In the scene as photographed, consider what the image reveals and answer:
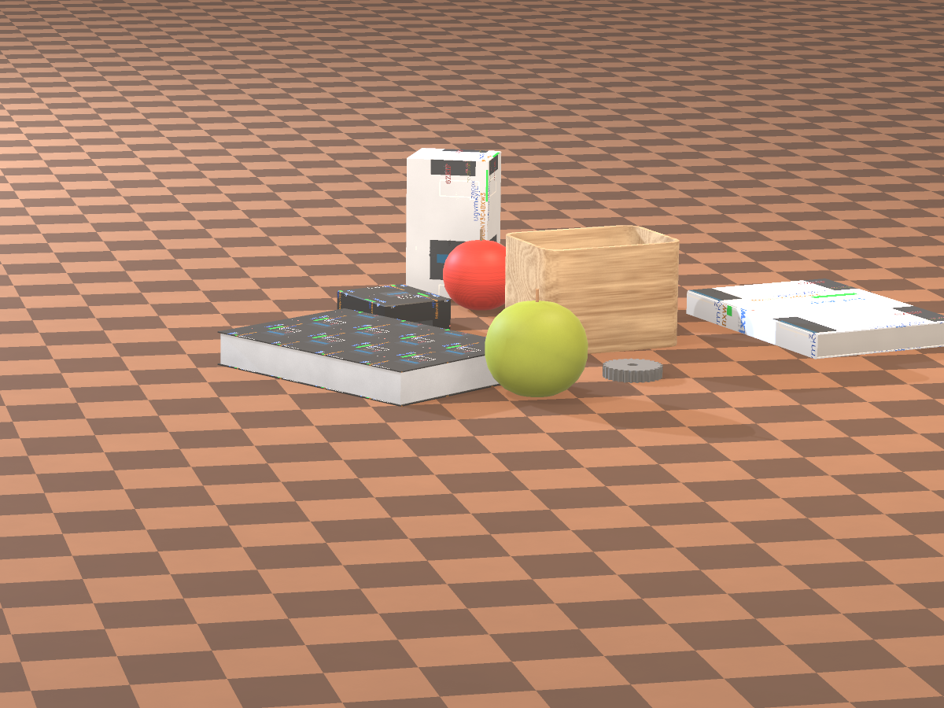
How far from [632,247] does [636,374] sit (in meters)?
0.149

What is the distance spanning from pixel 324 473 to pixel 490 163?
0.679 meters

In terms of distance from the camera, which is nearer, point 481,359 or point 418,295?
point 481,359

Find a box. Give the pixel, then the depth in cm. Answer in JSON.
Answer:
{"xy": [448, 208], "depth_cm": 290.6}

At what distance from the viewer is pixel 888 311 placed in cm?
277.8

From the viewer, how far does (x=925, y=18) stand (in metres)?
5.362

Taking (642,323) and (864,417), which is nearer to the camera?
(864,417)

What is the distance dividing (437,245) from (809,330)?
38.9cm

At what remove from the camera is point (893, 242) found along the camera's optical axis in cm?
324.0

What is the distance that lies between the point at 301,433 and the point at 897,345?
0.582 meters

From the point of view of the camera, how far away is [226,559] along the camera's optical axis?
81.13 inches

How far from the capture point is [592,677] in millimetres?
1828

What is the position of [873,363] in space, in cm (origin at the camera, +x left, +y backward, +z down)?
(-33.0, -266.9, 0.8)

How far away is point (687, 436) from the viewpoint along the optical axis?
7.902 feet

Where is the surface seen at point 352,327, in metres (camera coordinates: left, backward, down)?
(0.098, -2.651, -0.022)

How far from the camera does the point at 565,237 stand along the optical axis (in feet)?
9.075

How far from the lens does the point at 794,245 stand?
322.0 cm

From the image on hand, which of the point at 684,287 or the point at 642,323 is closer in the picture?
the point at 642,323

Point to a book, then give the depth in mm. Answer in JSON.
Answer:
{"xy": [819, 318], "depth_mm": 2747}
